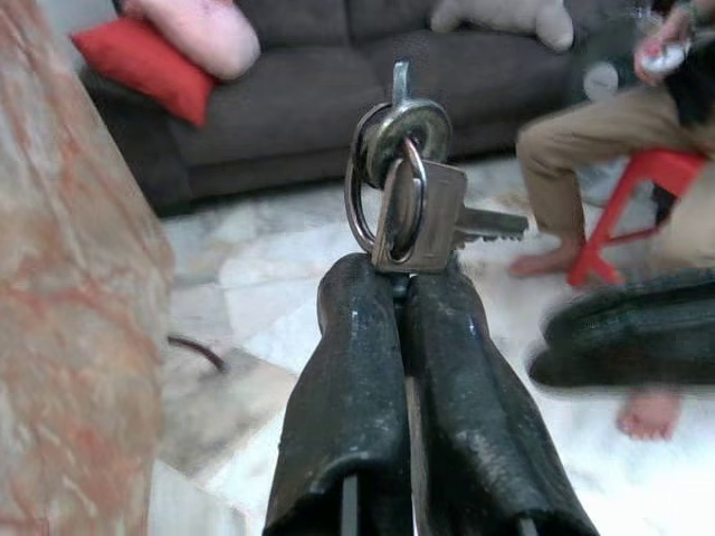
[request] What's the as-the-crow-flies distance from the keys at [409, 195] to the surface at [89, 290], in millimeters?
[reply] 699 millimeters
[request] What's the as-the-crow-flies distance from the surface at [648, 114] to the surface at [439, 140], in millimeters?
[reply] 995 millimeters
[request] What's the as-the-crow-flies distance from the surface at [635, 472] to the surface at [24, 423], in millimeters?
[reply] 950 millimeters
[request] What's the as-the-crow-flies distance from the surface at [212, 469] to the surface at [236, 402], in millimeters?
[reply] 152 millimeters
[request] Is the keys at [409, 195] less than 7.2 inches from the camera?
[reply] yep
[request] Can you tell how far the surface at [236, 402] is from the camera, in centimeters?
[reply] 103.0 centimeters
